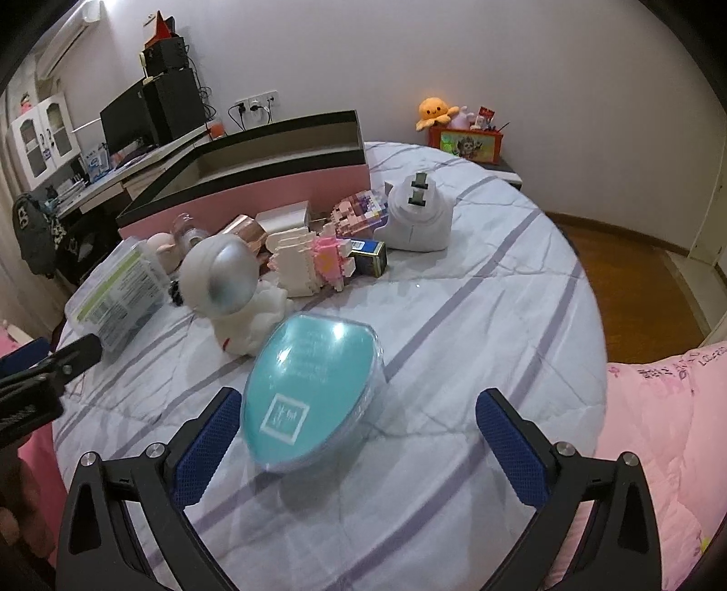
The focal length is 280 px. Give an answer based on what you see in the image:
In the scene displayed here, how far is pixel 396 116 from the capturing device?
1.122m

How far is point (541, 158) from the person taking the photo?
3.703 ft

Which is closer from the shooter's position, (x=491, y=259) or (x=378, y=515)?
(x=378, y=515)

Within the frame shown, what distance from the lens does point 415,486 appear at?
9.8 cm

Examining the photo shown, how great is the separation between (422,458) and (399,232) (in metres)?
0.138

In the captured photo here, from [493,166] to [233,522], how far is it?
4.463 feet

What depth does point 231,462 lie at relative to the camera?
110 mm

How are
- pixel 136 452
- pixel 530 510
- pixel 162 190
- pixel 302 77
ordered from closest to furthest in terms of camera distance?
1. pixel 530 510
2. pixel 136 452
3. pixel 162 190
4. pixel 302 77

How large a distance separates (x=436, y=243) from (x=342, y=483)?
158mm

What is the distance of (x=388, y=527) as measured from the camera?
0.088 m

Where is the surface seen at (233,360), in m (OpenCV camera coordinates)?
(-0.072, 0.028, 0.150)

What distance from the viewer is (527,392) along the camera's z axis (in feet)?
0.383

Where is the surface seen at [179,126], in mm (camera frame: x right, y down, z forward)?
(-855, -887, 919)

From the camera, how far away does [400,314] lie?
158 mm

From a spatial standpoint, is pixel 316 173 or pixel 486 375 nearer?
pixel 486 375

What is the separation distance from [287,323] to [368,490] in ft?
0.264

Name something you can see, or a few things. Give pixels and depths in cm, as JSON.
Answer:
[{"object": "white plug adapter", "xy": [255, 105], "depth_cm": 108.1}, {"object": "teal oval case", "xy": [314, 391], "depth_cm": 9.9}]

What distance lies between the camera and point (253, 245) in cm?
18.1
